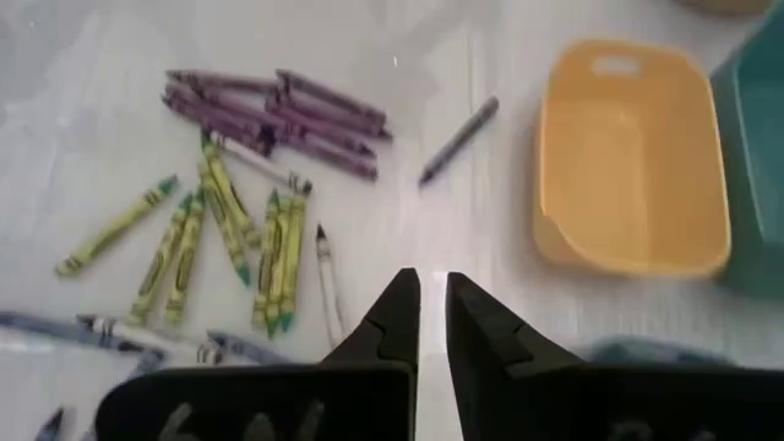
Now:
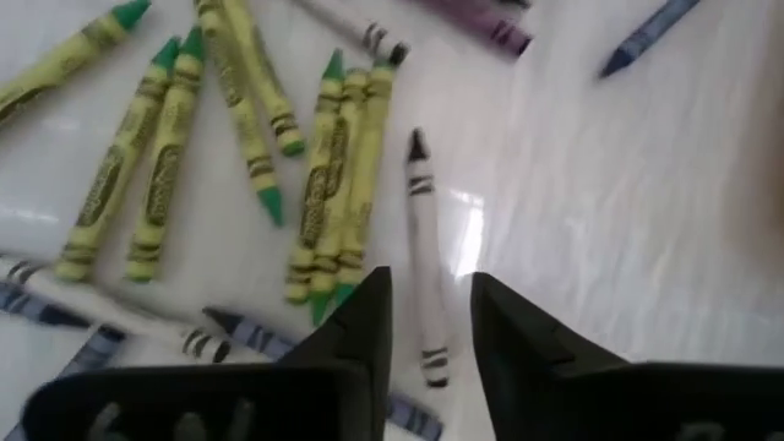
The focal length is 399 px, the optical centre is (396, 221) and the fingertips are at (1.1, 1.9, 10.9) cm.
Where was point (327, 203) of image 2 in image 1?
[273, 268]
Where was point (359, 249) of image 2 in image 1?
[292, 290]
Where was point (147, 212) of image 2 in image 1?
[176, 284]
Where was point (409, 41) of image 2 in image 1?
[312, 179]
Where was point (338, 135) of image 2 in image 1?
[277, 232]
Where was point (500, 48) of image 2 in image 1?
[363, 177]
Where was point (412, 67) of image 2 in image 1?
[315, 192]
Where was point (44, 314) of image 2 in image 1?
[120, 346]
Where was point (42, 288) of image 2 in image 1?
[119, 331]
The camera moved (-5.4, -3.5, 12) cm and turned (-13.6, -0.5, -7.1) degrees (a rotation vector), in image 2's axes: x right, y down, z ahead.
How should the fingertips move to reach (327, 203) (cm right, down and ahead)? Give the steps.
Same point in image 1: (273, 268)
Lens distortion: small
Without the rotation = (273, 268) rotated by (13.6, 0.5, 7.1) degrees = (277, 158)
Disparity in x = 277 − 327 = -50 px
Pixels from centre = 277 − 396 = -119 px
Depth = (focal length × move right − pixels from centre × move ahead) / disparity = (399 × (-5.4) − (-119) × 12) / (-50) = (-2154.6 − (-1428)) / (-50) = -726.6 / (-50) = 14.5 cm
Right of the camera = (x − centre x) × depth / focal length = (327 − 396) × 14.5 / 399 = -2.5 cm
Down from the camera = (y − centre y) × depth / focal length = (203 − 221) × 14.5 / 399 = -0.7 cm
From the fingertips = (right, down, depth) − fingertips = (-2.5, -0.7, 14.5) − (1.1, 1.9, 10.9) = (-3.6, -2.6, 3.6) cm
Is that point where the fingertips would close? no
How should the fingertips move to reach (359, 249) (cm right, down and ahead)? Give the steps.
Same point in image 1: (292, 290)
Lens distortion: small
Without the rotation = (292, 290) rotated by (13.6, 0.5, 7.1) degrees = (295, 182)
Disparity in y = 182 − 249 = -67 px
Pixels from centre = 182 − 221 = -39 px
Depth = (focal length × move down − pixels from centre × move ahead) / disparity = (399 × (-3.5) − (-39) × 12) / (-67) = (-1396.5 − (-468)) / (-67) = -928.5 / (-67) = 13.9 cm
Right of the camera = (x − centre x) × depth / focal length = (359 − 396) × 13.9 / 399 = -1.3 cm
Down from the camera = (y − centre y) × depth / focal length = (249 − 221) × 13.9 / 399 = 1.0 cm
From the fingertips = (right, down, depth) − fingertips = (-1.3, 1.0, 13.9) − (1.1, 1.9, 10.9) = (-2.4, -0.9, 3.0) cm
Is that point where the fingertips would close? no
